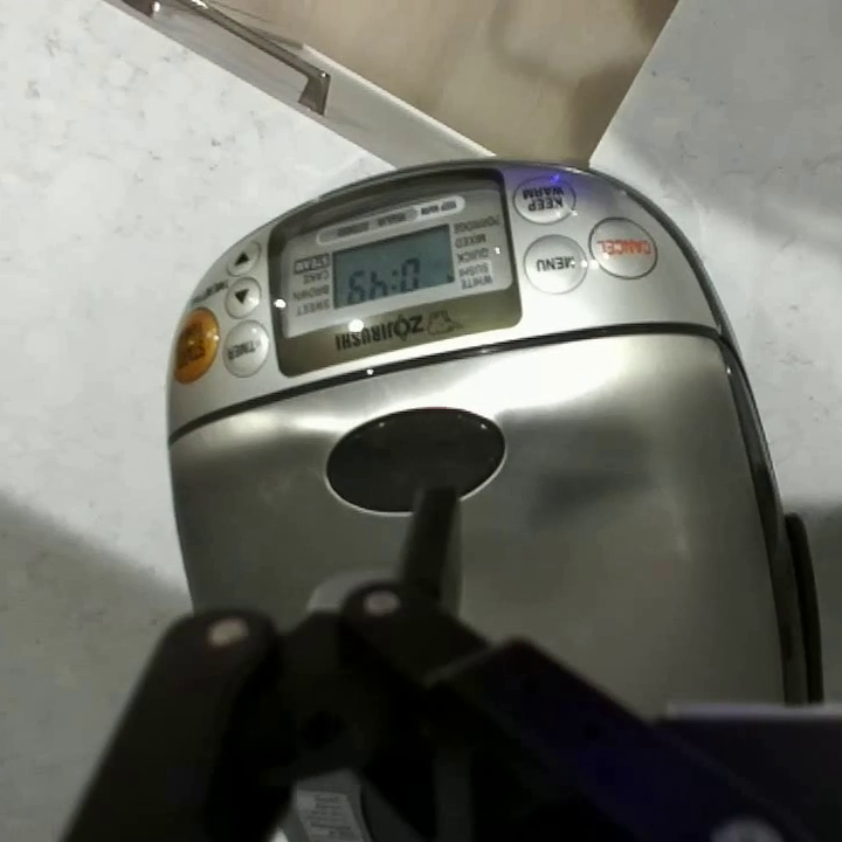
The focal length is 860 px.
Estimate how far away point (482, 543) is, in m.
0.270
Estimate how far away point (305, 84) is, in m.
0.434
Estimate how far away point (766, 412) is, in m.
0.463
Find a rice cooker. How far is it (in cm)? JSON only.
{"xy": [456, 331], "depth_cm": 27.4}
